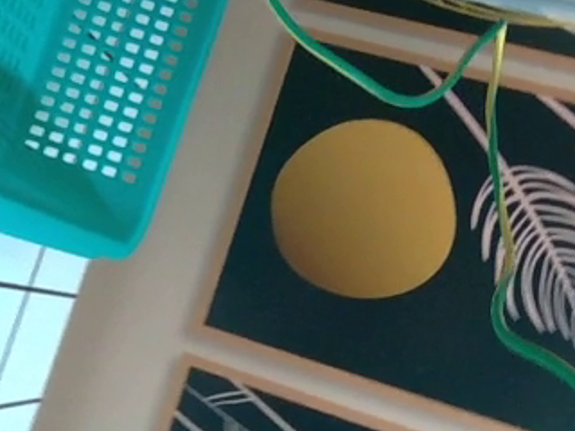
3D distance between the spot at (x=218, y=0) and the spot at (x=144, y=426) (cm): 41.2
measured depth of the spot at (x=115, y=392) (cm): 69.0
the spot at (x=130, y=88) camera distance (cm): 47.8
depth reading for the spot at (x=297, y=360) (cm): 68.0
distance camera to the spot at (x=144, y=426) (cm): 68.2
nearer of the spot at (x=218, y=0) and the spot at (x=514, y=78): spot at (x=218, y=0)
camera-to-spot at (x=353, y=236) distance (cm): 69.5
